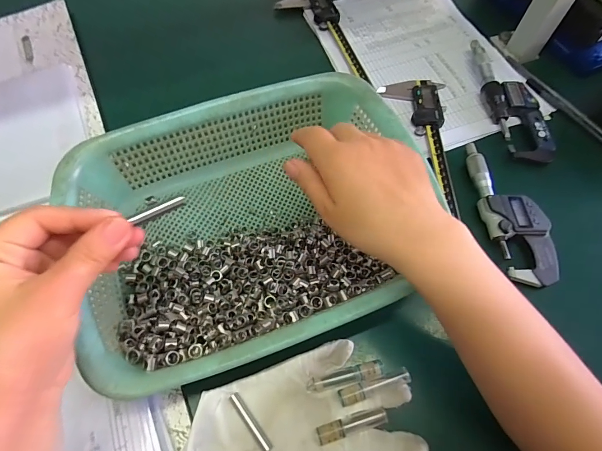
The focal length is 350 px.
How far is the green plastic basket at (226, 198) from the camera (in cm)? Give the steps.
Endpoints: (52, 203), (385, 102)
Actual size ≈ 30.9 cm
Size in pixels = √((385 − 52)² + (203 − 102)²) = 348 px
Depth = focal length × actual size ÷ size in pixels = 350 × 30.9 ÷ 348 = 31.1 cm
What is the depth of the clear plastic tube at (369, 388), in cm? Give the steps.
Endpoints: (340, 399), (409, 373)
Actual size ≈ 6.0 cm
Size in pixels = √((409 − 340)² + (399 − 373)²) = 74 px
Depth = focal length × actual size ÷ size in pixels = 350 × 6.0 ÷ 74 = 28.4 cm
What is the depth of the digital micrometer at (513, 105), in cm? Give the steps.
Endpoints: (476, 39), (544, 164)
Actual size ≈ 17.0 cm
Size in pixels = √((544 − 476)² + (164 − 39)²) = 142 px
Depth = focal length × actual size ÷ size in pixels = 350 × 17.0 ÷ 142 = 41.9 cm
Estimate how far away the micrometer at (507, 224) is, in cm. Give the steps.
Endpoints: (472, 143), (542, 287)
Actual size ≈ 16.5 cm
Size in pixels = √((542 − 472)² + (287 − 143)²) = 160 px
Depth = focal length × actual size ÷ size in pixels = 350 × 16.5 ÷ 160 = 36.1 cm
